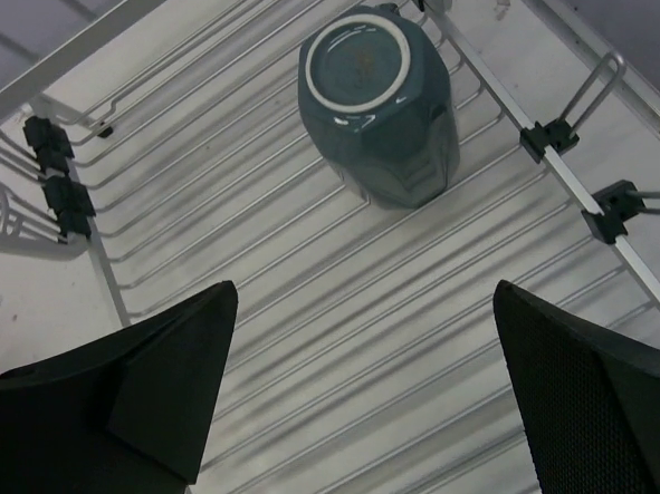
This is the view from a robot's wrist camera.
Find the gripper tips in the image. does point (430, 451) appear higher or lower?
lower
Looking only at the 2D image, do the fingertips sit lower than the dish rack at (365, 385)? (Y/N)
N
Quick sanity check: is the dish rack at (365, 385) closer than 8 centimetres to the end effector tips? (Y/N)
N
